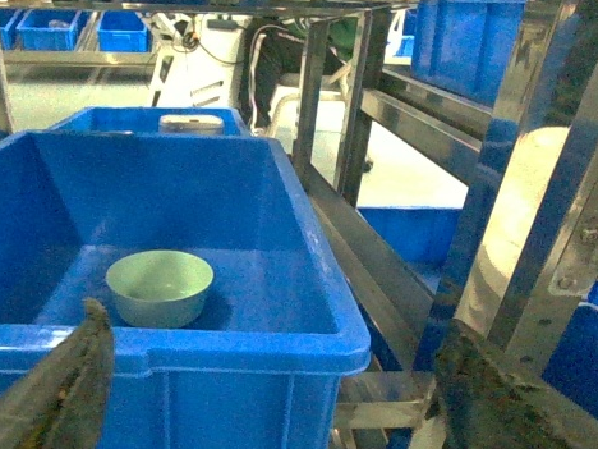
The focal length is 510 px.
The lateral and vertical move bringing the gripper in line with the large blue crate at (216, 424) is 2 centimetres to the left and 17 centimetres down.
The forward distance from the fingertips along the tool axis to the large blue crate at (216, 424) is 11 centimetres.
